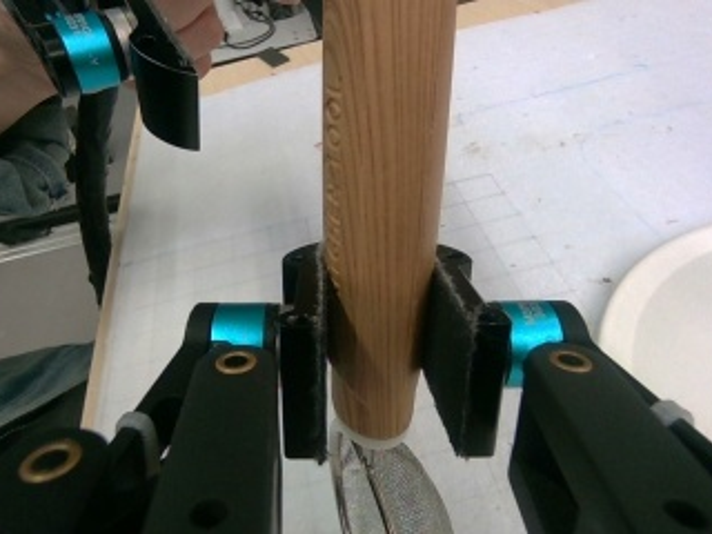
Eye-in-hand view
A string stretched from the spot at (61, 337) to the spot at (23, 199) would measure 1.011 meters.
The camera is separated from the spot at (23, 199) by 0.277 meters.
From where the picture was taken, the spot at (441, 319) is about 0.090 meters away.
